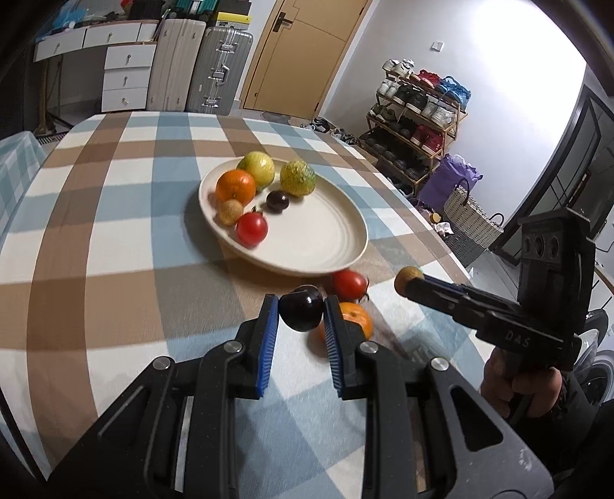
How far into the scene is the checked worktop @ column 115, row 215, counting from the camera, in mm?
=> The depth is 187 mm.
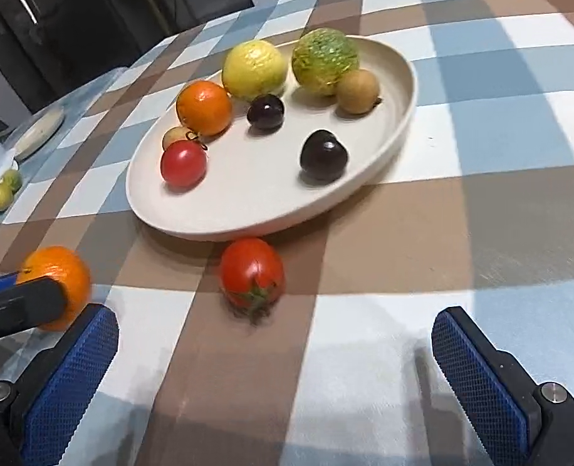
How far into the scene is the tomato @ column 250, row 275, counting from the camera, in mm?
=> The depth is 154 mm.
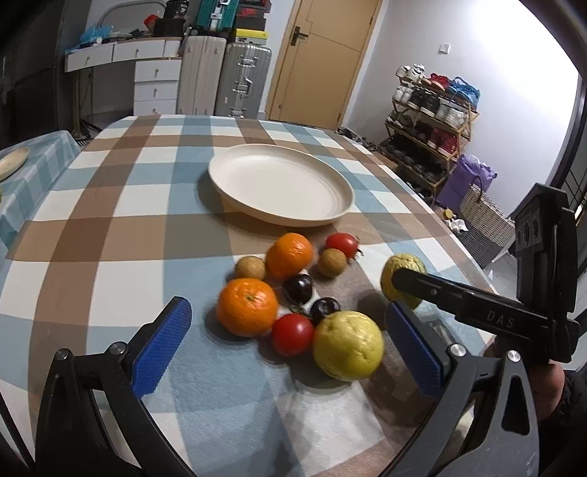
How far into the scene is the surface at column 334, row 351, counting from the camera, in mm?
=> The depth is 129 mm.
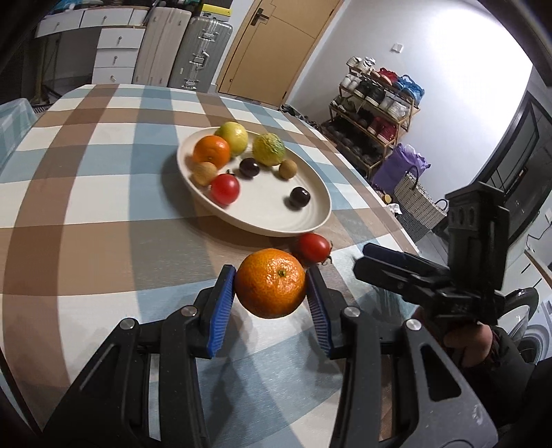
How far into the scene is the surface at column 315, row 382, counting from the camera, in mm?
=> The depth is 126 mm.
